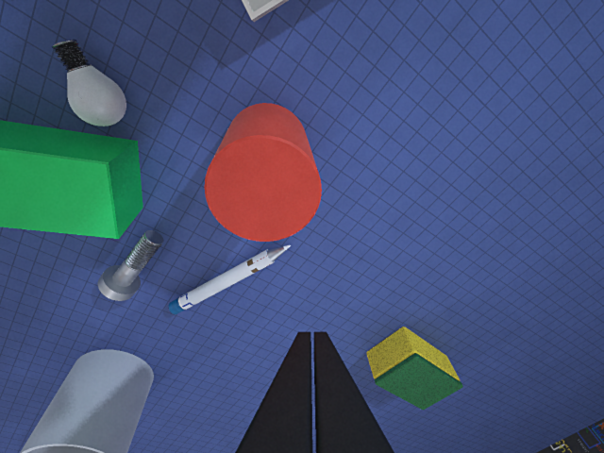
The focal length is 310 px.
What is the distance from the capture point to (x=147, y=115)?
21.3cm

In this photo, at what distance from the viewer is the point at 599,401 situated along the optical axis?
1.528ft

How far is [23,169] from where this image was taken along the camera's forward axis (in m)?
0.179

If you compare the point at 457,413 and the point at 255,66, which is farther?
the point at 457,413

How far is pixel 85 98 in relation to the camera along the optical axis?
17.8 centimetres

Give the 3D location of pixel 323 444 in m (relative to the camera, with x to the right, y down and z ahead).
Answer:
(0.005, 0.053, 0.076)

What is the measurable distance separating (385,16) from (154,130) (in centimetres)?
17.0

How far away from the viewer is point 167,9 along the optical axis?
18.4cm

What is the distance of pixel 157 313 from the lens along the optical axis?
308 millimetres

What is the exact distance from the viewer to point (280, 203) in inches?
6.30

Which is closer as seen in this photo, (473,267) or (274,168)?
(274,168)

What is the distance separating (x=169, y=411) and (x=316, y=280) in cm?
27.6

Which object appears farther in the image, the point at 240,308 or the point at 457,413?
the point at 457,413

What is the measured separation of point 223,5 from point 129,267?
0.199 m

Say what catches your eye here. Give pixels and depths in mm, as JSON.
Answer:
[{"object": "bolt", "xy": [129, 269], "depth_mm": 250}, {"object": "sponge", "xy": [412, 369], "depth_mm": 319}, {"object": "cylinder", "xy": [263, 176], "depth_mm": 152}, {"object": "bulb", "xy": [90, 88], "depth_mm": 178}, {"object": "mug", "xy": [94, 406], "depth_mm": 282}, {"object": "marker", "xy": [226, 279], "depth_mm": 277}]

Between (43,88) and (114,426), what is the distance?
282 mm

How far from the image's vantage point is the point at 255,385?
38.1cm

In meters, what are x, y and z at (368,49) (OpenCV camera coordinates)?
(0.043, -0.115, 0.202)
